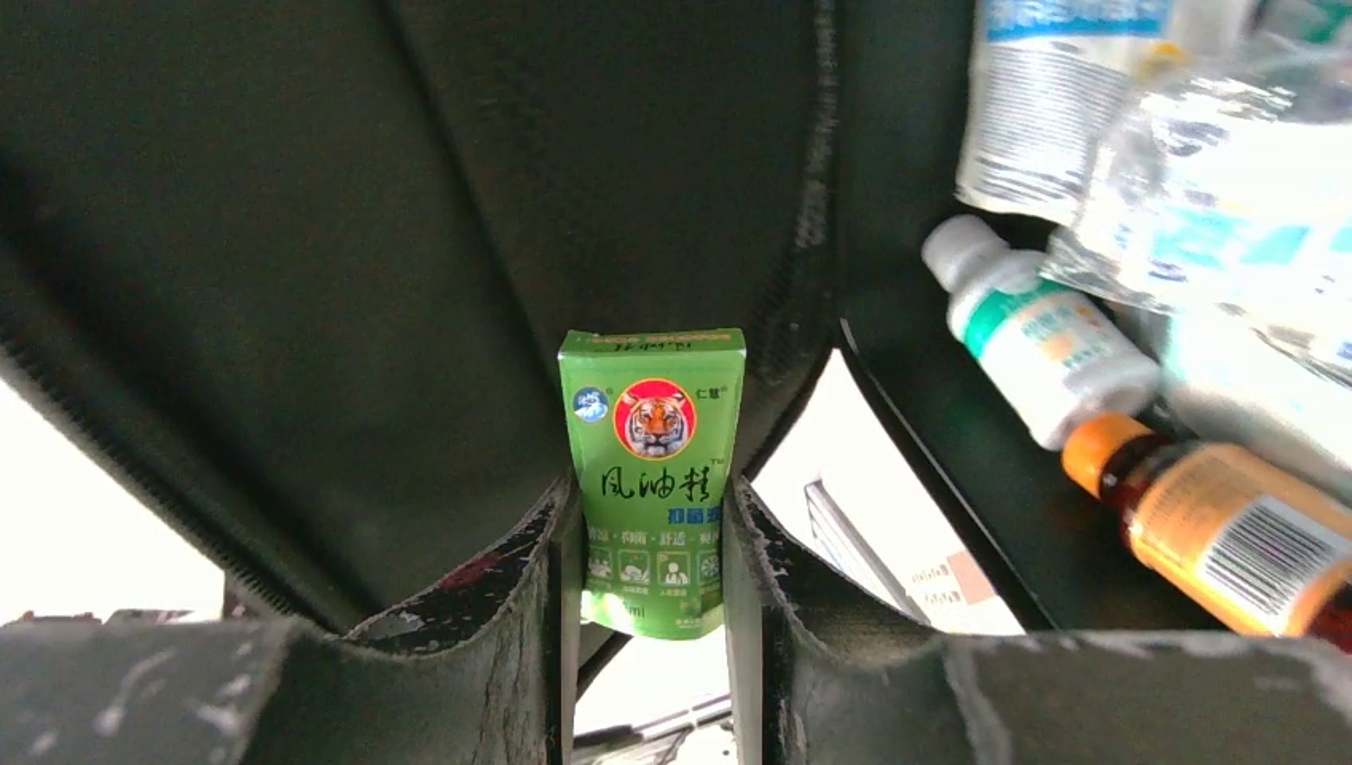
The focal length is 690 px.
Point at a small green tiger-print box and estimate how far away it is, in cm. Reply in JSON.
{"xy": [654, 470], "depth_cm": 13.1}
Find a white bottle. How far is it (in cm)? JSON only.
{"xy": [1040, 337], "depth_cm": 23.6}
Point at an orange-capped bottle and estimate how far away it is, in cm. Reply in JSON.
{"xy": [1228, 526], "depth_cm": 18.0}
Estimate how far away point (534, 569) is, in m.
0.09
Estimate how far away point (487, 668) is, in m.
0.06
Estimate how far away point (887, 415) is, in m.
0.29
